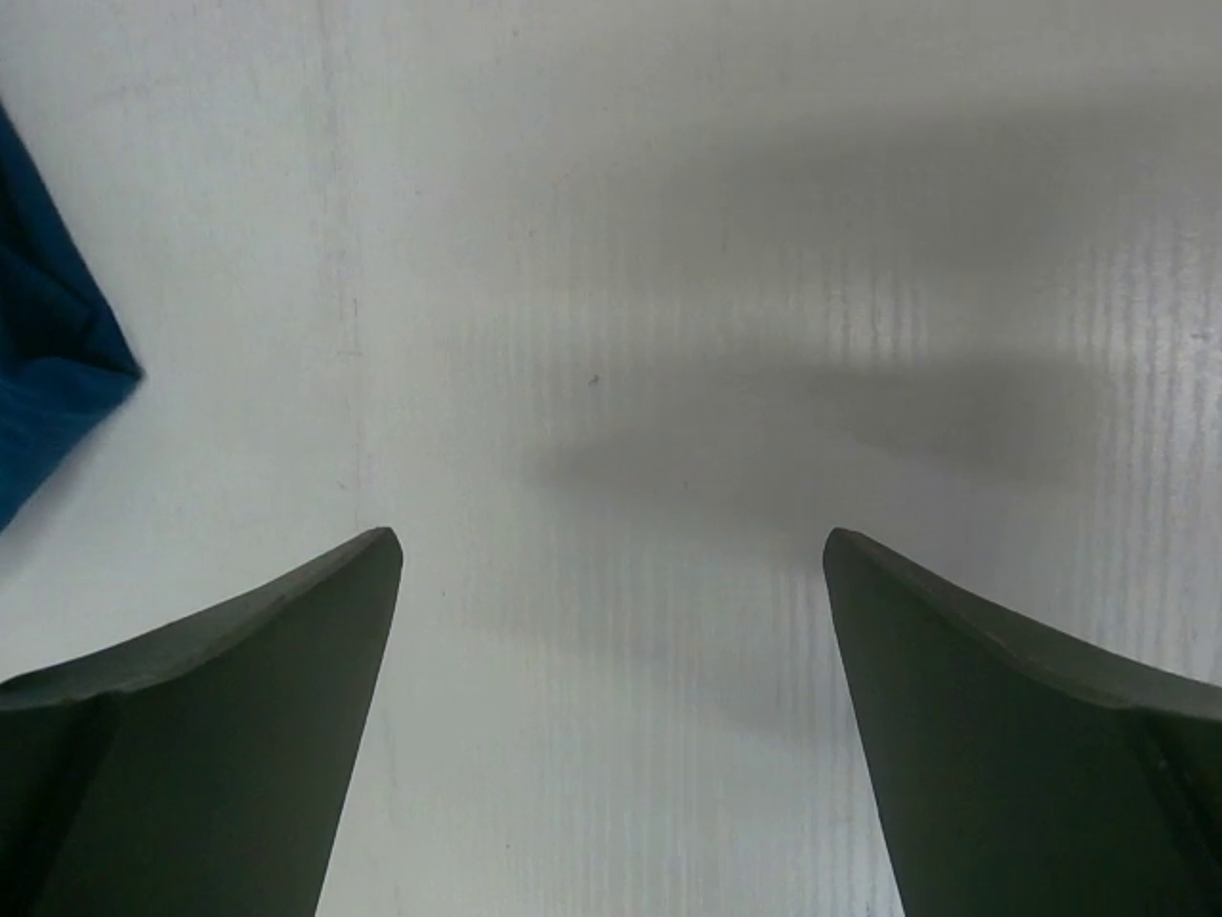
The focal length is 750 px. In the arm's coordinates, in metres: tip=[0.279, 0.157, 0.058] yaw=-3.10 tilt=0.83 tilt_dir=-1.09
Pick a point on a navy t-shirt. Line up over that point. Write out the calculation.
Navy t-shirt: pixel (50, 411)
Spot straight below the gripper: (684, 512)
Offset right in the image ≈ -0.240 m
Offset up in the image ≈ 0.021 m
Image right, in the arm's axes = (cos(yaw), sin(yaw)) = (cos(-3.10), sin(-3.10)) = (-0.999, -0.042)
Image up, in the arm's axes = (-sin(yaw), cos(yaw)) = (0.042, -0.999)
Move = offset right * image right + offset up * image up = -0.240 * (-0.999, -0.042) + 0.021 * (0.042, -0.999) = (0.241, -0.011) m
Goal = tip + move = (0.279, 0.157) + (0.241, -0.011) = (0.520, 0.146) m
Length of the move = sqrt(0.241^2 + (-0.011)^2) = 0.241 m
Lined up already (within 0.02 m)? 0.241 >= 0.02, so no
